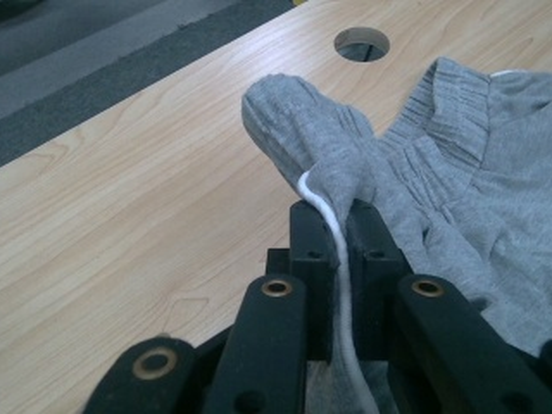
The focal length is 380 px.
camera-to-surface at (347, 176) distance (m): 0.113
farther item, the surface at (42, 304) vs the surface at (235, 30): surface at (235, 30)
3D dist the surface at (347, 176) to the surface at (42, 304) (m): 0.210
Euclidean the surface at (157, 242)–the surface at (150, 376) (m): 0.198
